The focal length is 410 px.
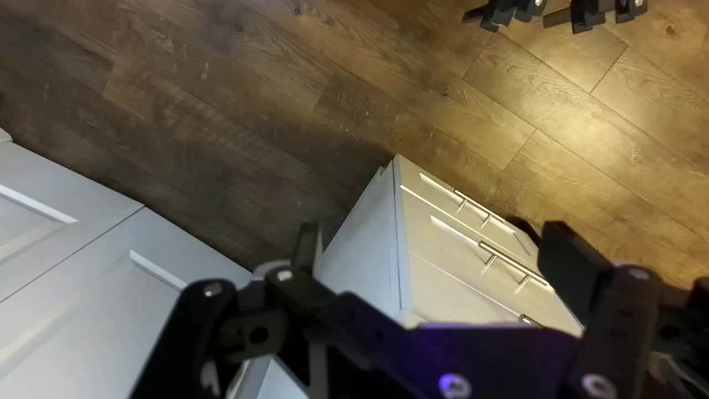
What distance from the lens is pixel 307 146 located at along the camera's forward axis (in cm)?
126.8

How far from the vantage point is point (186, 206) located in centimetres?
136.3

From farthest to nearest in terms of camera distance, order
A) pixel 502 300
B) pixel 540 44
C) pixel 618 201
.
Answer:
pixel 618 201
pixel 540 44
pixel 502 300

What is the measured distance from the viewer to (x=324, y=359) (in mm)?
96

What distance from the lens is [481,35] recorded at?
3.699ft

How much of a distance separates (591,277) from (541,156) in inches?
47.61

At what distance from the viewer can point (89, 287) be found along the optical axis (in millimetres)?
1006

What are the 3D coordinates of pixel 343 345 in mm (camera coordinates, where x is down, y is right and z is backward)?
(30, -3, -85)

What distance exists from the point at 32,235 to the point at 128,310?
317 millimetres

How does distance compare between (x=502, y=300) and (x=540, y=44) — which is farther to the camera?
(x=540, y=44)

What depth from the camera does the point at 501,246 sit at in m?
0.942

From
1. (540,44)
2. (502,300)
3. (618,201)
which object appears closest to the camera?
(502,300)

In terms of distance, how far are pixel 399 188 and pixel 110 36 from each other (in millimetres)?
987

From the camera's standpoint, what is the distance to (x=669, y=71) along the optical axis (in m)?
1.125

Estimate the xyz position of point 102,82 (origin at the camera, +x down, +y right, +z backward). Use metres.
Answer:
(-0.360, -0.774, -1.242)

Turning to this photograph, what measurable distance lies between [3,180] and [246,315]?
1414 mm

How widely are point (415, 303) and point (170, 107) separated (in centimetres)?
110.4

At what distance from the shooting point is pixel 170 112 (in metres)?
1.261

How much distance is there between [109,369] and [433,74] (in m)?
1.086

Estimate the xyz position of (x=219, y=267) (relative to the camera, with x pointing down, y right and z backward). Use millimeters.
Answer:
(224, -453, -1341)

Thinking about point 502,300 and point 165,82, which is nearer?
point 502,300

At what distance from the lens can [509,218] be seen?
1295mm
